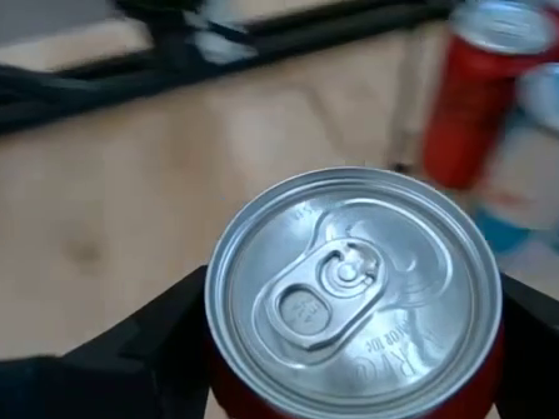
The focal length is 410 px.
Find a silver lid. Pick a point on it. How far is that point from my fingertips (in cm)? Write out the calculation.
Where the fingertips would meet: pixel (343, 296), depth ≈ 10.9 cm
Silver lid: pixel (503, 26), depth ≈ 23.9 cm
Ahead = object depth − fingertip depth = 23.9 − 10.9 = 13.0 cm
Right of the fingertips ≈ 10.8 cm
Down from the fingertips ≈ -13.7 cm
Total distance = √(ahead² + right² + down²) = √(13.0² + 10.8² + (-13.7)²) = 21.8 cm
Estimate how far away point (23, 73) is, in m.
0.43
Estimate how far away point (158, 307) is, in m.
0.08
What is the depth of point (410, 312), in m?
0.08
